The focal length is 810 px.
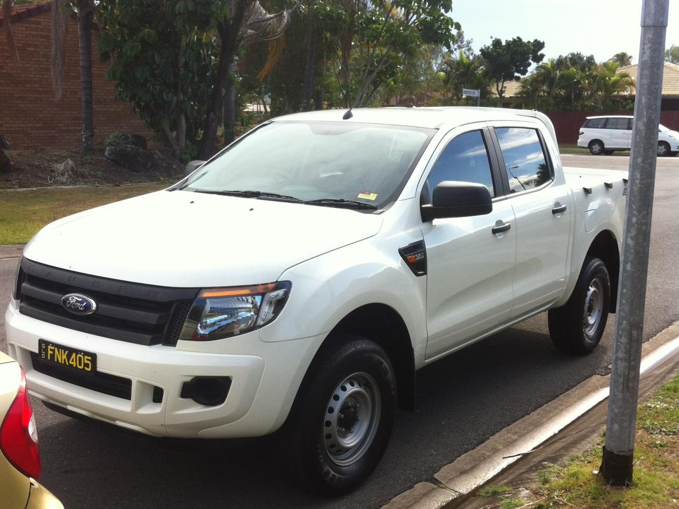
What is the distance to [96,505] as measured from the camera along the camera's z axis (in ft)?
12.2

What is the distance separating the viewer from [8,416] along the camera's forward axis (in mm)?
2176

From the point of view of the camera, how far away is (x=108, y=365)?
11.1 ft

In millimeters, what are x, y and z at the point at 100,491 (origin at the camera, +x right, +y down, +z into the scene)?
(-1145, 1136, 3860)

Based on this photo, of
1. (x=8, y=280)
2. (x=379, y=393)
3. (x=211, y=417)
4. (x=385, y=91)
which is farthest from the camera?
(x=385, y=91)

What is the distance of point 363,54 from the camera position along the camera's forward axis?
108ft

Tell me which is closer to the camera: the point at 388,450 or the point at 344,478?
the point at 344,478

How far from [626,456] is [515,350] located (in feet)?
9.33

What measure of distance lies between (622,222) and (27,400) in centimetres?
542

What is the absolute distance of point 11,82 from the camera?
21706 mm

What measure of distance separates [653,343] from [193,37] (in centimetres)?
1459

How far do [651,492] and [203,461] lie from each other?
7.30ft

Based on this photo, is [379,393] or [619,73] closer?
[379,393]

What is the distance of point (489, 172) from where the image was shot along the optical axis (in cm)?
517

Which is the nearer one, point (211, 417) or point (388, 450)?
point (211, 417)

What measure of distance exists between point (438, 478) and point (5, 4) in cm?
1661

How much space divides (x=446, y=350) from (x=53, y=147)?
20.2 m

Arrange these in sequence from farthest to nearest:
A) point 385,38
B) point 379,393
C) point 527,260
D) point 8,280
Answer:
point 385,38 > point 8,280 > point 527,260 > point 379,393

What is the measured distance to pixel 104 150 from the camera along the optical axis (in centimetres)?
2061

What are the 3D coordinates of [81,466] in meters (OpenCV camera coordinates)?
(-1.32, 1.08, 4.11)

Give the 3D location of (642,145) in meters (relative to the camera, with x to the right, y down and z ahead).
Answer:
(1.29, -0.46, 3.44)

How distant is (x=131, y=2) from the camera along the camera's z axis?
17736 millimetres

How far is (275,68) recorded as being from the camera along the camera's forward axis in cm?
3509
